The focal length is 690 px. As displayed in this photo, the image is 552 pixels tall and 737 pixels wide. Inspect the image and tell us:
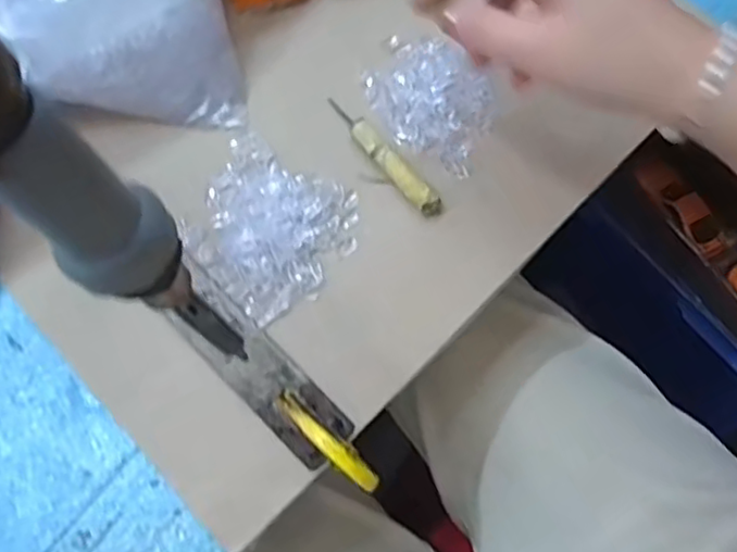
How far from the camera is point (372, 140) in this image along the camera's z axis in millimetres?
377

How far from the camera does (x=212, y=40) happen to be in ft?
1.236

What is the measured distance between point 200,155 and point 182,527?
0.713ft

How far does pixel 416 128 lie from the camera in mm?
387

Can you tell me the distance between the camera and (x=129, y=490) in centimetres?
32.7

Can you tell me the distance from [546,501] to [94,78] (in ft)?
1.185

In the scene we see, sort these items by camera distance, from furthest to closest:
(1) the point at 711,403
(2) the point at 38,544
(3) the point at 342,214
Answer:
(1) the point at 711,403 > (3) the point at 342,214 > (2) the point at 38,544

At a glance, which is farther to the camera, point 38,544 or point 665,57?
point 38,544

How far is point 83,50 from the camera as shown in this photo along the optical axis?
0.350m

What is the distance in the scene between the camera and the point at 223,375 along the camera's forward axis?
0.342m

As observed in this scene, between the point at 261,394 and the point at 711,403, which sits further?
the point at 711,403

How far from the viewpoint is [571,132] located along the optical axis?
0.383m

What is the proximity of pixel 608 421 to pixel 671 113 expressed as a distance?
21.9cm

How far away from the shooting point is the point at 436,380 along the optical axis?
1.499 ft

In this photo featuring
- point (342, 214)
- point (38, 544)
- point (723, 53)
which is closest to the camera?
point (723, 53)

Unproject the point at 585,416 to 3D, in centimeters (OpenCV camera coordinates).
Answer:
(13.2, 8.5, 43.0)

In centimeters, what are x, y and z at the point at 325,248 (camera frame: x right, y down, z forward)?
(-2.2, -1.5, 36.4)

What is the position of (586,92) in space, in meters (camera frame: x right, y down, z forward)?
(0.093, -0.078, 0.290)

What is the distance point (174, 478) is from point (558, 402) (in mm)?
231

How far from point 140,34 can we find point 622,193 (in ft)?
1.841

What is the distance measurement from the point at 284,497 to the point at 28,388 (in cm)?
13.3

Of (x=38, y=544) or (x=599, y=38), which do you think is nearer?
(x=599, y=38)

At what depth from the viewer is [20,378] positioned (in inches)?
13.44
